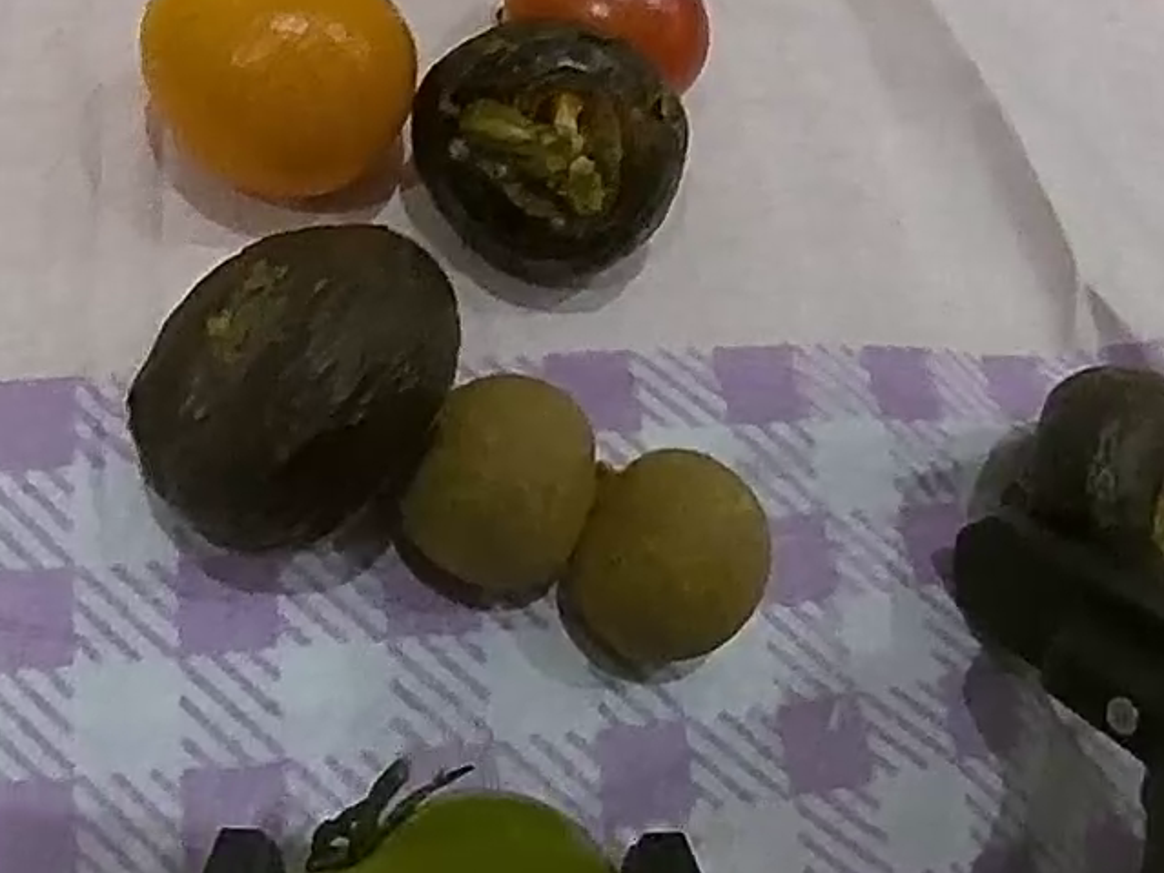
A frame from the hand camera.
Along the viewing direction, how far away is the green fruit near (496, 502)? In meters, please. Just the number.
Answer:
0.124
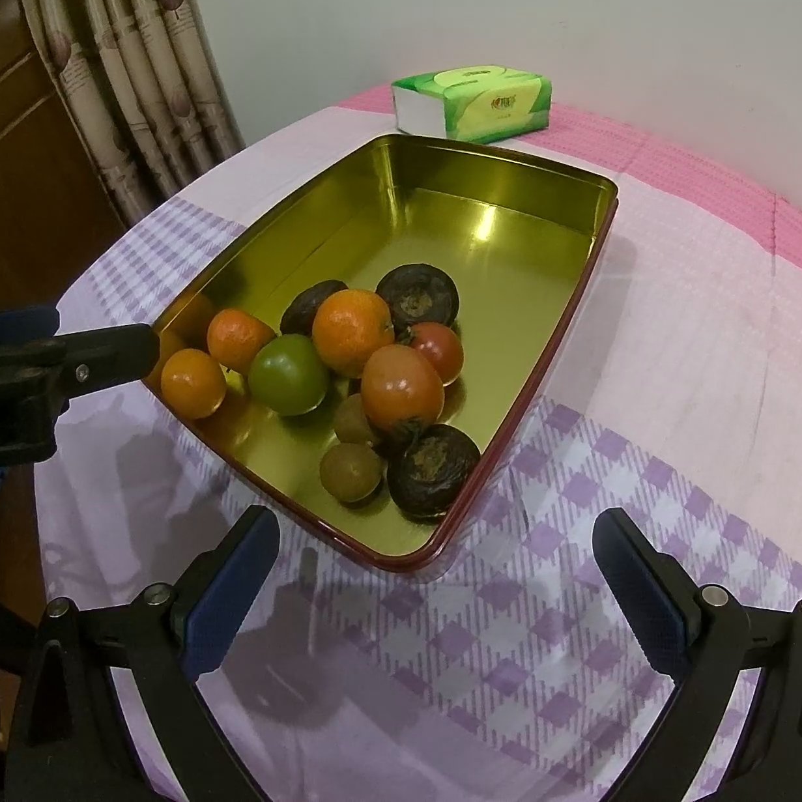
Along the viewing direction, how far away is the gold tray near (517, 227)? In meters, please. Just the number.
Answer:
0.244
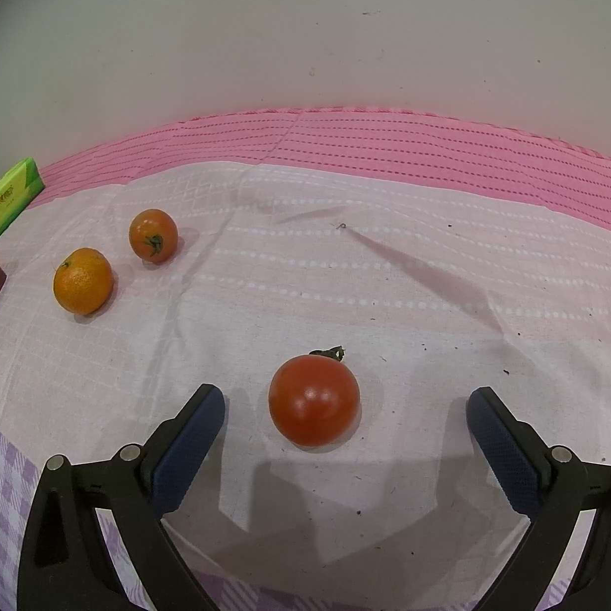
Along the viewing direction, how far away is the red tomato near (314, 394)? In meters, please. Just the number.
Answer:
0.088
